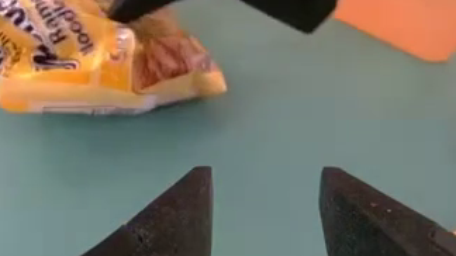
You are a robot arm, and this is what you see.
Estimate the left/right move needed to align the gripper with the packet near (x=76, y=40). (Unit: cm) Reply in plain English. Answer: The TCP must translate sideways to align with the packet near (x=76, y=40), by 8.8 centimeters left.
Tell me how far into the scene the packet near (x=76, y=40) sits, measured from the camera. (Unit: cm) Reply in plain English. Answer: The distance from the camera to the packet near (x=76, y=40) is 23.5 centimeters.
